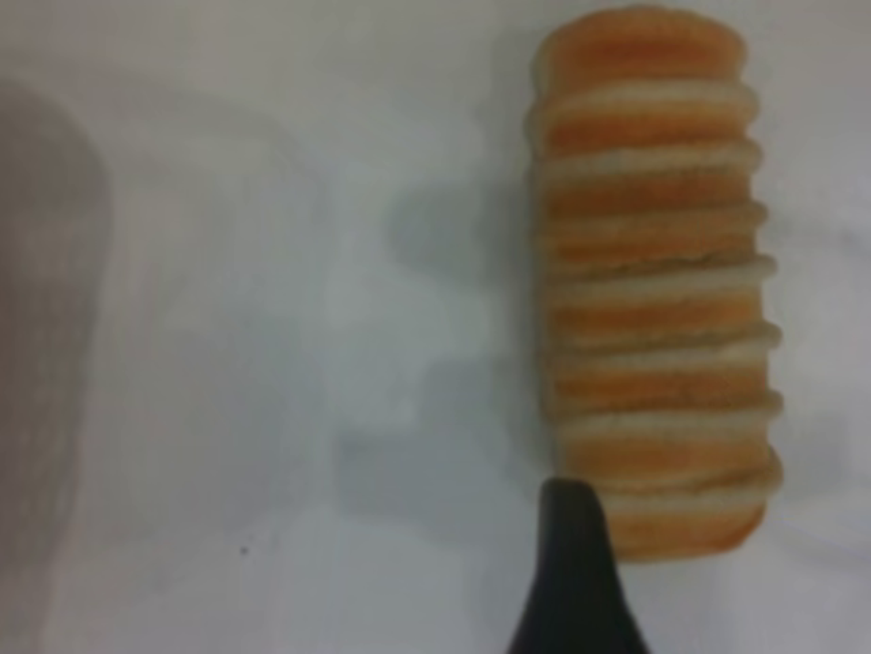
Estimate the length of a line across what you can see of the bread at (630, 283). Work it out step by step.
Physical size ≈ 6.1 cm
Edges: (535, 288), (768, 277)
Size in the image = √((768 - 535)² + (288 - 277)²) = 233 px
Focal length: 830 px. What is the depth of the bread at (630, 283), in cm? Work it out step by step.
Depth = focal length × physical size / size in the image = 830 × 6.1 / 233 = 21.7 cm
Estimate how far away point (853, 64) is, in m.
0.256
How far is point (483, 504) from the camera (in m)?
0.249
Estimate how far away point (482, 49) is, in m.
0.245
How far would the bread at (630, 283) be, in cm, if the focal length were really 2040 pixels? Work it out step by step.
Depth = focal length × physical size / size in the image = 2040 × 6.1 / 233 = 53.4 cm
